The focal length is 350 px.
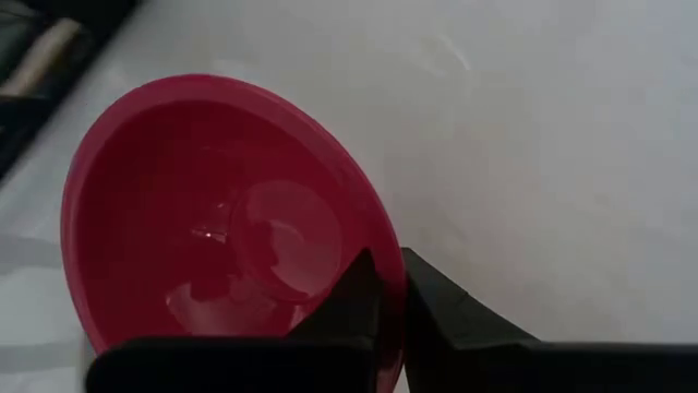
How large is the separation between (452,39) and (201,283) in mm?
235

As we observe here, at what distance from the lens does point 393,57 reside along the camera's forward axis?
0.279 meters

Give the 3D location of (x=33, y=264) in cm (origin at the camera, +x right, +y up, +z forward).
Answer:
(-37.7, -7.9, 41.7)

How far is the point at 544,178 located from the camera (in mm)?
211

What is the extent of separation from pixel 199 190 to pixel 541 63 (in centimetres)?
22.1

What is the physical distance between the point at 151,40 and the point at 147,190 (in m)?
0.390

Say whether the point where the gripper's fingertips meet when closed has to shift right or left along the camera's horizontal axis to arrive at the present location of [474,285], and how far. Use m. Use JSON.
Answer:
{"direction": "right", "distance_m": 0.065}

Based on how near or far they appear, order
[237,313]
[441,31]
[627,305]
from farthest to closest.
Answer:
[441,31] → [627,305] → [237,313]

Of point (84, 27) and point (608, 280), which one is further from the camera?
point (84, 27)

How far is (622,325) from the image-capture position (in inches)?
7.03

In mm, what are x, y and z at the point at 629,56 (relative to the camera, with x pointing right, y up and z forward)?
(166, 84, 207)

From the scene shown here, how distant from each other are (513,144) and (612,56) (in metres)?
0.077

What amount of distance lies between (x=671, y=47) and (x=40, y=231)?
2.030 feet

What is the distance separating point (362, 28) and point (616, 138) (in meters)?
0.205

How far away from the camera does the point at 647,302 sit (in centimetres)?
17.7

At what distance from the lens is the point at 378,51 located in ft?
0.940

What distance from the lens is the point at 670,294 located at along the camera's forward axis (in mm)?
174

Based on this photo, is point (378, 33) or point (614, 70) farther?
point (378, 33)

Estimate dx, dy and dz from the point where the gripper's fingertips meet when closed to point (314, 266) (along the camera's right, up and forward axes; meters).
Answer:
(-0.025, -0.010, 0.038)

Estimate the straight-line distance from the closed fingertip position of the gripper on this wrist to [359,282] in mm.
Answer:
32

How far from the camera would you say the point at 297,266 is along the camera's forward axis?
15.0 cm

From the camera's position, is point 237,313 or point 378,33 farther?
point 378,33

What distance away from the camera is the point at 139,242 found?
0.488 feet

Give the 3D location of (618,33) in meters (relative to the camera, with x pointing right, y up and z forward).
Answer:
(0.164, 0.100, 0.213)

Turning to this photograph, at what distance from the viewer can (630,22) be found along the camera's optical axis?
212mm

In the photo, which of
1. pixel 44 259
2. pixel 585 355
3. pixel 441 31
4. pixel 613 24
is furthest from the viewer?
pixel 44 259

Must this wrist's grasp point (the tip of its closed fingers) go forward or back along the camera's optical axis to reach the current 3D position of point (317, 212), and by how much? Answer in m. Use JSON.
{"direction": "forward", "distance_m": 0.034}
